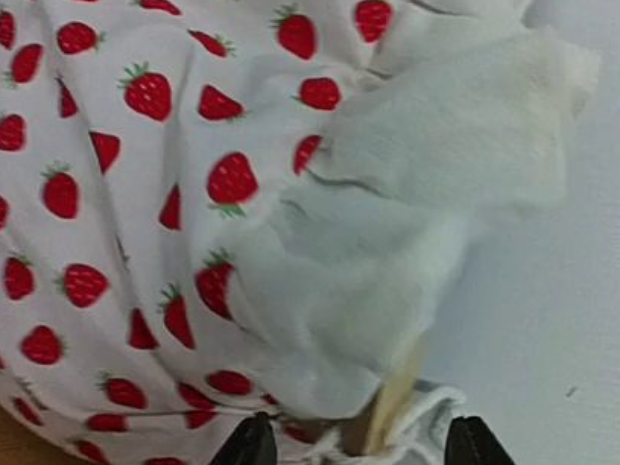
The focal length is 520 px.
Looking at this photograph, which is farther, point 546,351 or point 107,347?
point 546,351

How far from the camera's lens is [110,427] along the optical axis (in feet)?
0.591

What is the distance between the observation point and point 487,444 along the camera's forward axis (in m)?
0.081

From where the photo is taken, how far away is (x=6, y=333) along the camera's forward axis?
181mm

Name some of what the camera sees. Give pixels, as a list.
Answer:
- white tie (322,455)

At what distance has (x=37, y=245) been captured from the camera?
0.574 feet

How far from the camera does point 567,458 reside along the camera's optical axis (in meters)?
0.232

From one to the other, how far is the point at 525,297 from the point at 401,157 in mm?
136

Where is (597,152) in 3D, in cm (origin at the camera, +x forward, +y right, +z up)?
(24.3, 15.3, 4.0)

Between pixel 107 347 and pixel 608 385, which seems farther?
pixel 608 385

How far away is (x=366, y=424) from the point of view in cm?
17.0

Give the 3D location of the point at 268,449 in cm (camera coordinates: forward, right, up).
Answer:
(8.8, -0.8, -3.9)

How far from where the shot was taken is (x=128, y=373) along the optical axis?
0.584 feet

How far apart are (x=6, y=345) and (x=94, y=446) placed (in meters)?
0.052

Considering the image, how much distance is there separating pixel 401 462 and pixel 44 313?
20.1 centimetres

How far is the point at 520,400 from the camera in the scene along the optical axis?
0.247m

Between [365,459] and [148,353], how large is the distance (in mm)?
84
